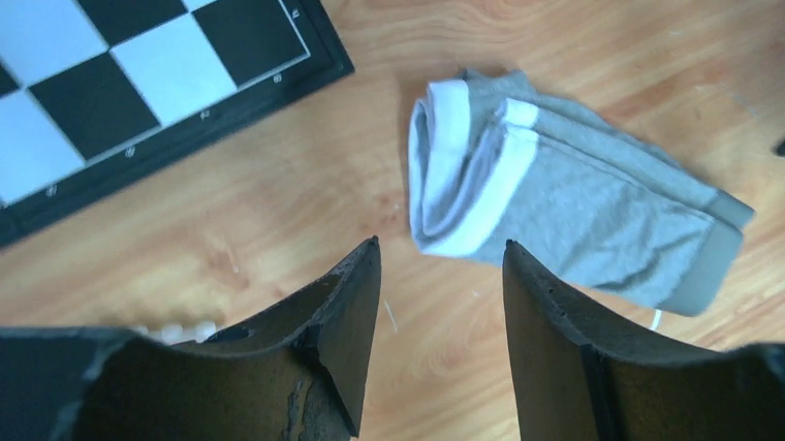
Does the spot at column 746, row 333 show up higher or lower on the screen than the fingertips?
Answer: Lower.
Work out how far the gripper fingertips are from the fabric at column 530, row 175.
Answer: 10.3 cm.
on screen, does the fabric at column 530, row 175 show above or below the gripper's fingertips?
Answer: Above.
